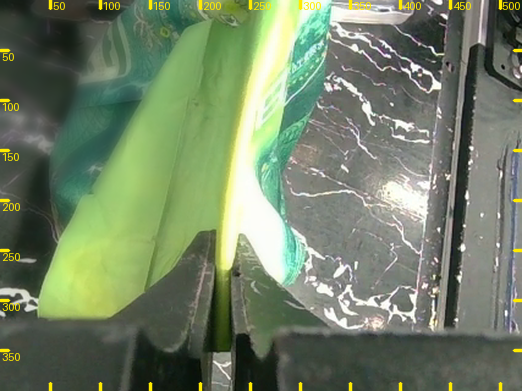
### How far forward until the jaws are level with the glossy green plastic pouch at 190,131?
Close to 4.4 centimetres.

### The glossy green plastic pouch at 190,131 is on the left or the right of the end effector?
I'd say left.

